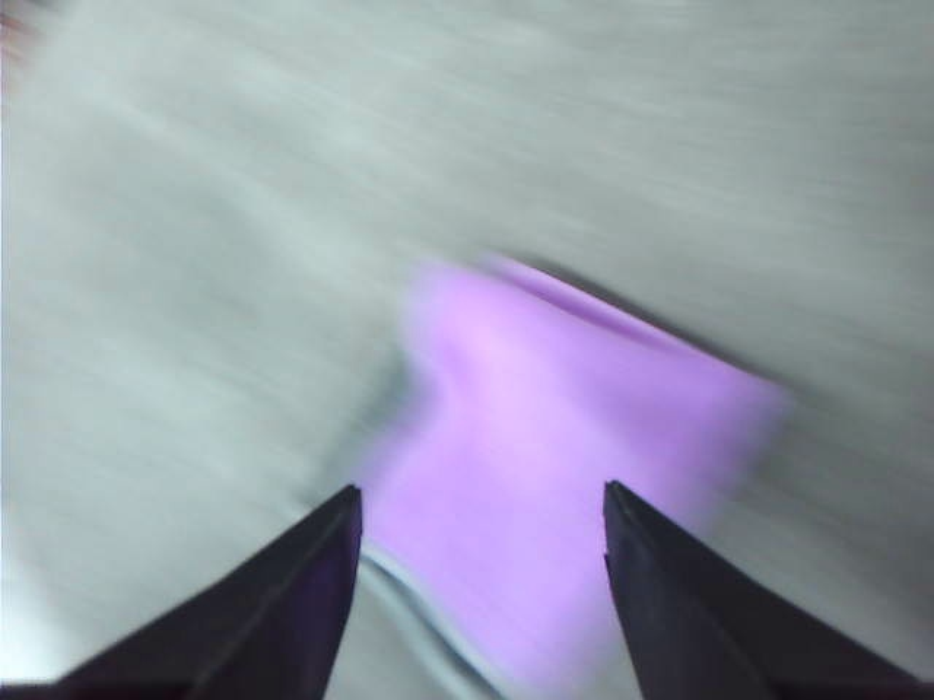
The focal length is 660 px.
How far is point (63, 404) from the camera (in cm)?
39.7
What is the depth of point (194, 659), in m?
0.071
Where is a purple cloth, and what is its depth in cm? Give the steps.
Location: (569, 439)
Edges: (451, 640), (615, 308)
Size in the image = sqrt((615 - 451)^2 + (640 - 308)^2) = 370 px
Real size: about 12.3 cm
Distance from the camera = focal length * real size / size in the image = 660 * 12.3 / 370 = 21.9 cm
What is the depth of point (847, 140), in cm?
21.4
